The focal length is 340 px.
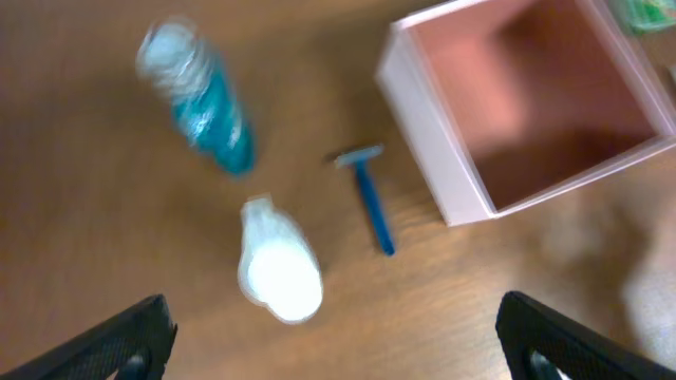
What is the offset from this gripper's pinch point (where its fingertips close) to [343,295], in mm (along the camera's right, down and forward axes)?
(6, 72, 250)

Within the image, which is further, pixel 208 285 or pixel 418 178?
pixel 418 178

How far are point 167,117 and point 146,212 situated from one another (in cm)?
10.4

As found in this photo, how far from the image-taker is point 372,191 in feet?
1.172

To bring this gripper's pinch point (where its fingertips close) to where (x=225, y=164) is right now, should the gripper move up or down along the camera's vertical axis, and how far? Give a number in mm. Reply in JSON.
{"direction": "up", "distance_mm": 58}

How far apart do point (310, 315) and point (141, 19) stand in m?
0.382

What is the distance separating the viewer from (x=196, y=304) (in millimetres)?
336

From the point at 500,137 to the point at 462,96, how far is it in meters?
0.064

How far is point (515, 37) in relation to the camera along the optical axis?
410 mm

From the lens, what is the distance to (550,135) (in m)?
0.391

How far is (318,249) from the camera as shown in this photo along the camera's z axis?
35.2 centimetres

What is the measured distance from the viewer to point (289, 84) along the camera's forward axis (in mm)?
384

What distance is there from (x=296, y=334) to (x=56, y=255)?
0.821ft

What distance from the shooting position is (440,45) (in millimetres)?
383

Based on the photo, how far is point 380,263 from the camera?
13.92 inches

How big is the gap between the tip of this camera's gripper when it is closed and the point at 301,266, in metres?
0.100

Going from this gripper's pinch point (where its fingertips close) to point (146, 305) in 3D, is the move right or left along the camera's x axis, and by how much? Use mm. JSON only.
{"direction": "left", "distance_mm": 47}

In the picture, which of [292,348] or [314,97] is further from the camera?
[314,97]

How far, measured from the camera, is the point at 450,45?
39.2 cm

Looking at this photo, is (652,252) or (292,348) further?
(652,252)

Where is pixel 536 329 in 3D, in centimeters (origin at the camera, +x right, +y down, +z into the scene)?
(4.6, 3.2, 7.9)

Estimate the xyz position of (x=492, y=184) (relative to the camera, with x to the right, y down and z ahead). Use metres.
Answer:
(0.170, -0.007, 0.377)

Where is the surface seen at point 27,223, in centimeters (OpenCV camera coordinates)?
(-31.2, 3.3, 34.1)

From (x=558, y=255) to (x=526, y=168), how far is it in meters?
0.100

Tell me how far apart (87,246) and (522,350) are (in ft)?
1.288
